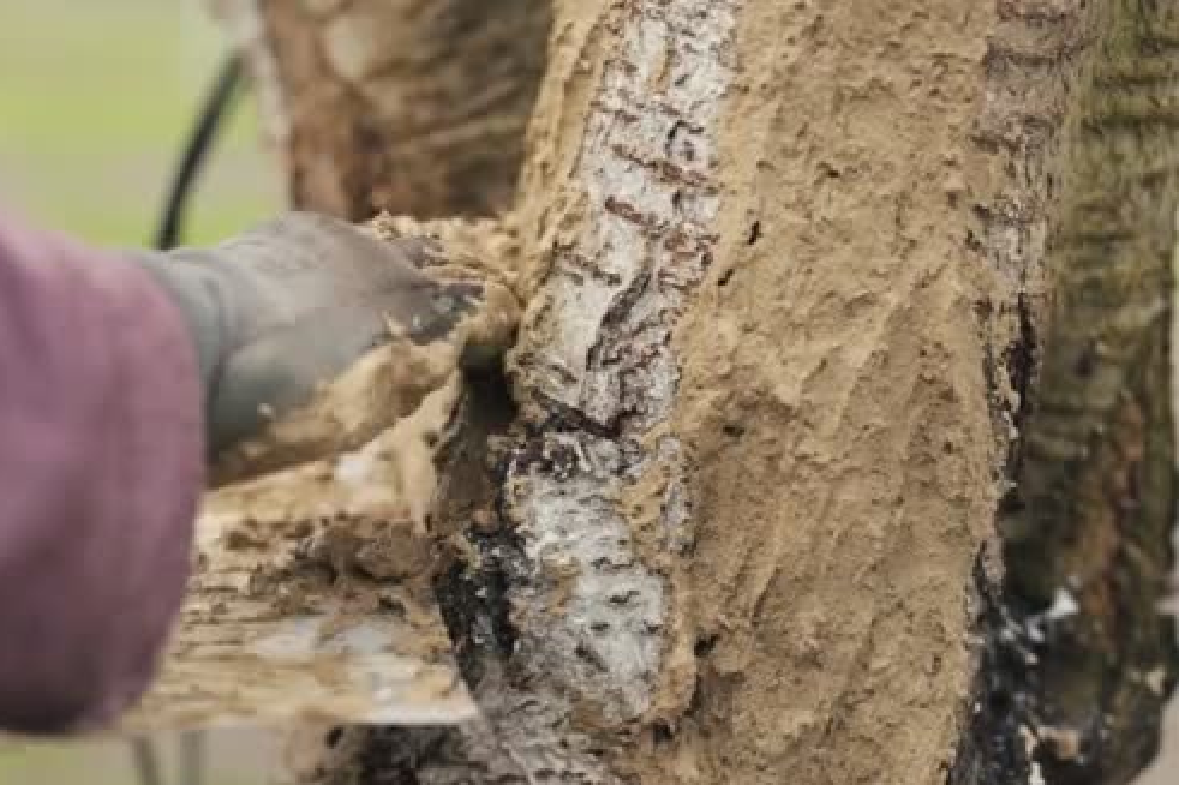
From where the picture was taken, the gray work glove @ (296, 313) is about 1.18m away.
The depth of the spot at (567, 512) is 1.27m.
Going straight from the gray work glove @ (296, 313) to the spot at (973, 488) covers 0.34m.
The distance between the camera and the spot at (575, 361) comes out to 1.27m.
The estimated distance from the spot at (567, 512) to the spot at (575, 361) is 0.07m.
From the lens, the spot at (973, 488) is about 1.26m away.
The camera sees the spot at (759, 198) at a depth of 1.22m.
